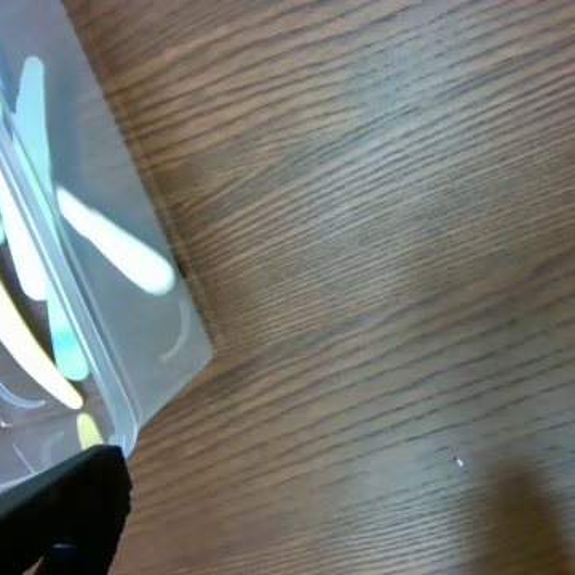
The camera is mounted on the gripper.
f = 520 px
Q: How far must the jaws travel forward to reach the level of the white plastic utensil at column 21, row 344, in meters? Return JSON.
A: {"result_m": 0.188}
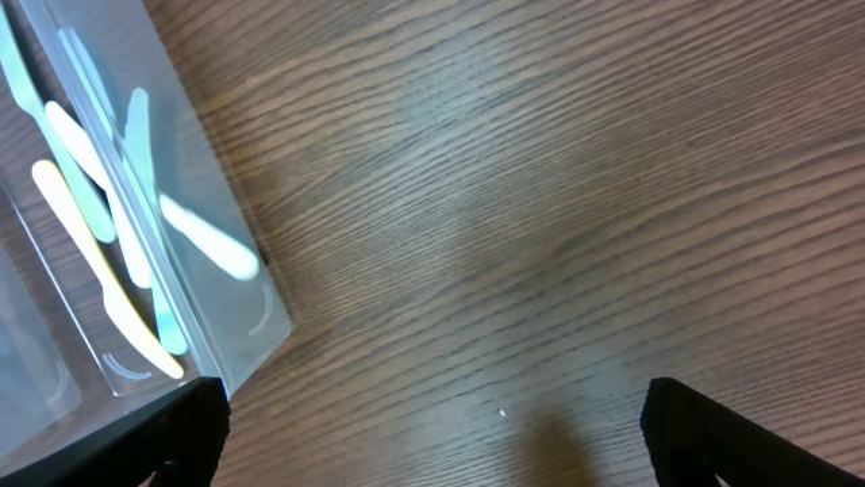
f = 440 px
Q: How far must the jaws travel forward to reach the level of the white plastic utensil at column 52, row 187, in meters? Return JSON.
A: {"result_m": 0.211}
